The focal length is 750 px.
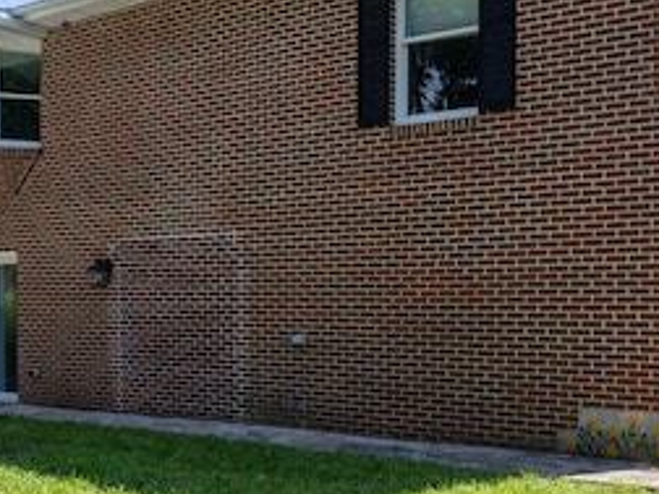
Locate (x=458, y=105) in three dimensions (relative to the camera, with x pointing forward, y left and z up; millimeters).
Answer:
(7070, -1255, 1326)

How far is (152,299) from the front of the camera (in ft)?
30.2

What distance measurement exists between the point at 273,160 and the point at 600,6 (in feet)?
11.9

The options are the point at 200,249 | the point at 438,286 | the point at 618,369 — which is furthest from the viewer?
the point at 200,249

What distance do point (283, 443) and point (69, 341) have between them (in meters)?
4.09

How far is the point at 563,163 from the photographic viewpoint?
6242 mm

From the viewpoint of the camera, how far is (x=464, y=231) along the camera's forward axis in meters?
6.75

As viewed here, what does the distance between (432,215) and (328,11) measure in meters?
2.41

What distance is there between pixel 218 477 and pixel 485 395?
2367 millimetres

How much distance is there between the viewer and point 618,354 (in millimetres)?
5843

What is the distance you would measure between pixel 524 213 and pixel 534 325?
0.99 m

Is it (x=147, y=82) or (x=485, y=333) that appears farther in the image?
(x=147, y=82)

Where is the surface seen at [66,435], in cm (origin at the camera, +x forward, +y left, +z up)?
(780, 244, -184)

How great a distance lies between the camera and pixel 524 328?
6.35 metres

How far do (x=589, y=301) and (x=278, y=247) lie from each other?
3.37 meters

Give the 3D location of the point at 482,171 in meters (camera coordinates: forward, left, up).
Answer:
(6.68, -1.41, 0.68)

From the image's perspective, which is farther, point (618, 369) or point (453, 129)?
point (453, 129)

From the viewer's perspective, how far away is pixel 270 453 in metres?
6.51

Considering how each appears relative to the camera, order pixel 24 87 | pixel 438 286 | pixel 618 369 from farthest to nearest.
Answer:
1. pixel 24 87
2. pixel 438 286
3. pixel 618 369

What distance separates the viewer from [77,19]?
10.2 metres

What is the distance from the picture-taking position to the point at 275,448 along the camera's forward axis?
6714 millimetres

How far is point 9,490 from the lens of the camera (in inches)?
223

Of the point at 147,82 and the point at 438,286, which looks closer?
the point at 438,286
